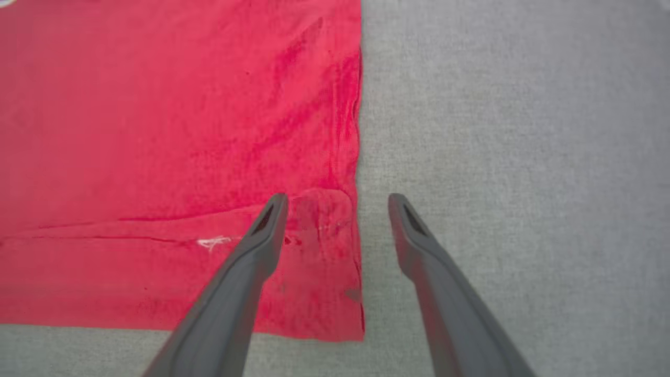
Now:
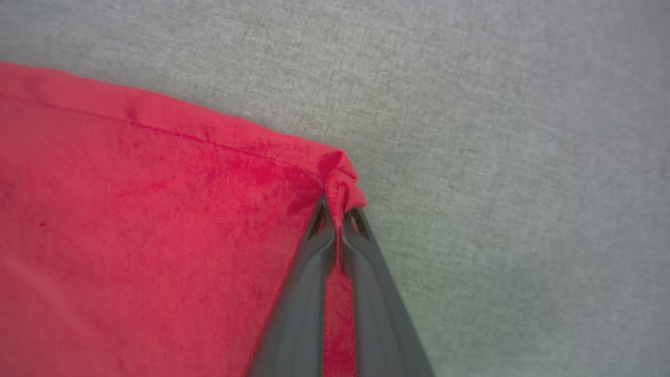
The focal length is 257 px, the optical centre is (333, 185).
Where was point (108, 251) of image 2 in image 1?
[200, 48]
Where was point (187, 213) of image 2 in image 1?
[239, 23]
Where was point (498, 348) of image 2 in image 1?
[438, 48]
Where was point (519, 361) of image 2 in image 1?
[457, 53]
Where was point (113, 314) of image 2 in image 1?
[204, 75]
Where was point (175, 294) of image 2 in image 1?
[238, 58]
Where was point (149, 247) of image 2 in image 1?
[222, 41]
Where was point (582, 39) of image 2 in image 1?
out of view
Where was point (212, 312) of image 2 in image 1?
[259, 61]
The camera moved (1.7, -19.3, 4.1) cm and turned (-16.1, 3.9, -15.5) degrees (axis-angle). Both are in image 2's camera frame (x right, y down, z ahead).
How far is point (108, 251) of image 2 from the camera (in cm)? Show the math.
In image 1: (200, 48)
Lens distortion: too large to triangulate
Depth by eye ≈ 9.7 cm
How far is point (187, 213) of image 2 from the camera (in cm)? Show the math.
In image 1: (239, 23)
Lens distortion: small
Without the rotation = (239, 23) rotated by (16.1, -3.9, 15.5) degrees = (262, -142)
Parallax in y = -142 - 213 = -355 px
Pixels from centre = -142 - 185 = -327 px
Depth = (focal length * move down - pixels from centre * move ahead) / parallax = (257 * (-19.3) - (-327) * 4.1) / (-355) = (-4960.1 - (-1340.7)) / (-355) = -3619.4 / (-355) = 10.2 cm
